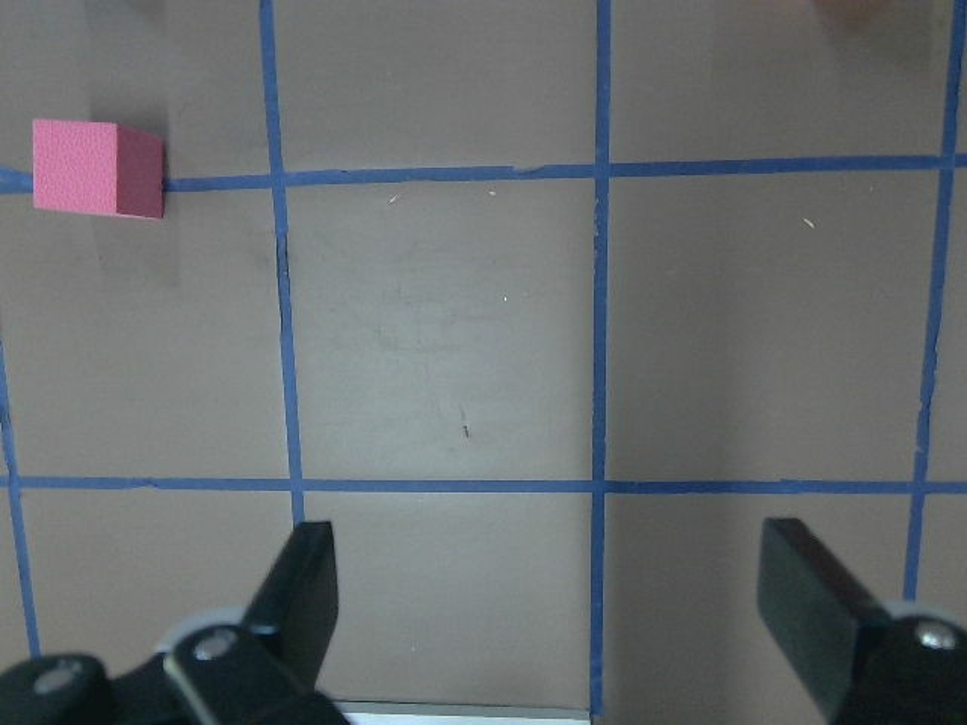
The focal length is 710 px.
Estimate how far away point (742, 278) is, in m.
0.516
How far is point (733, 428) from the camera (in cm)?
53.4
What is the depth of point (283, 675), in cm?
9.0
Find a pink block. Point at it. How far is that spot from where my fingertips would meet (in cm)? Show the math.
Where the fingertips would meet: pixel (546, 531), depth ≈ 15.9 cm
Pink block: pixel (92, 166), depth ≈ 47.6 cm
Ahead = object depth - fingertip depth = 47.6 - 15.9 = 31.7 cm
Right of the fingertips ≈ -28.3 cm
Down from the fingertips ≈ -16.9 cm
Straight-line distance = √(ahead² + right² + down²) = √(31.7² + (-28.3)² + (-16.9)²) = 45.7 cm
